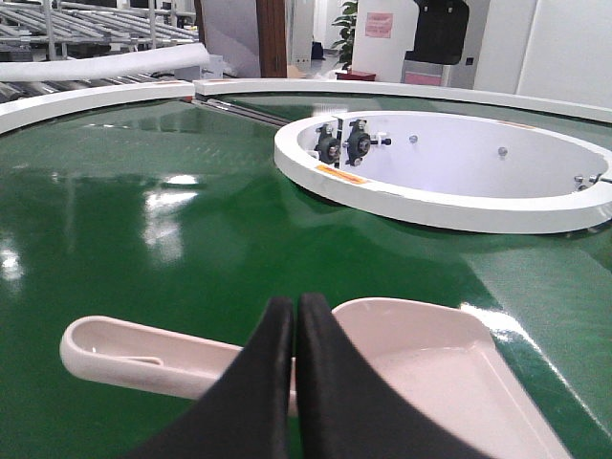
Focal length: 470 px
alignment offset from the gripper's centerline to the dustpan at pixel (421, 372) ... 4 in to the right; 7 in down
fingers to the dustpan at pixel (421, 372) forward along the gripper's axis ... 7 in
